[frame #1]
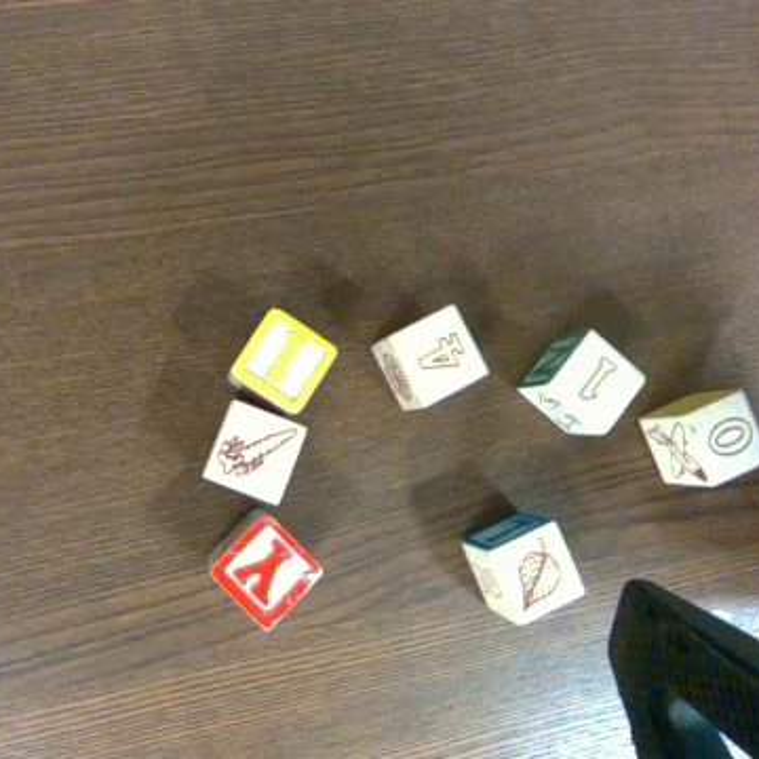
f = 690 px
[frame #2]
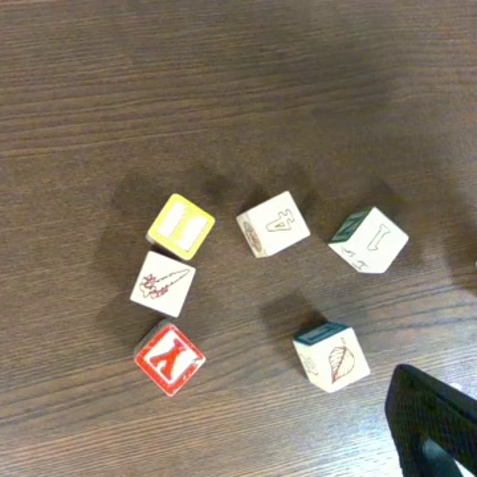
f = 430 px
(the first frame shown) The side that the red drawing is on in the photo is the left.
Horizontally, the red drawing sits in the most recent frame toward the left.
